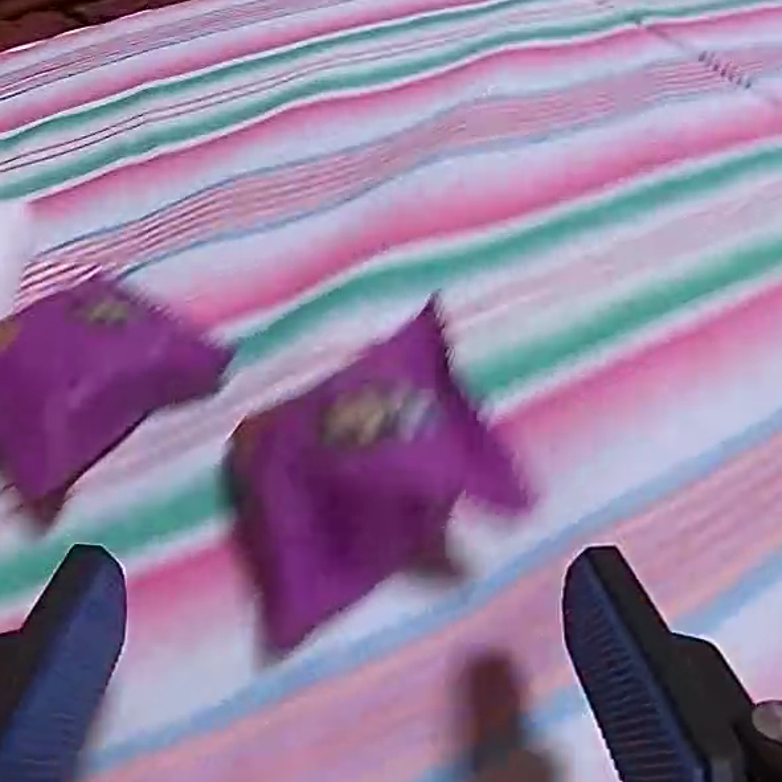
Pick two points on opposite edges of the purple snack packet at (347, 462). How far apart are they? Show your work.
Actual size ≈ 4.0 cm
Edge pixels: (308, 389), (403, 568)
Size in pixels = sqrt((403 - 308)^2 + (568 - 389)^2) = 203 px
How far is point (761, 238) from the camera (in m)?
0.241
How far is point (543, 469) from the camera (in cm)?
18.1
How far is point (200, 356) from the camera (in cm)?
20.1
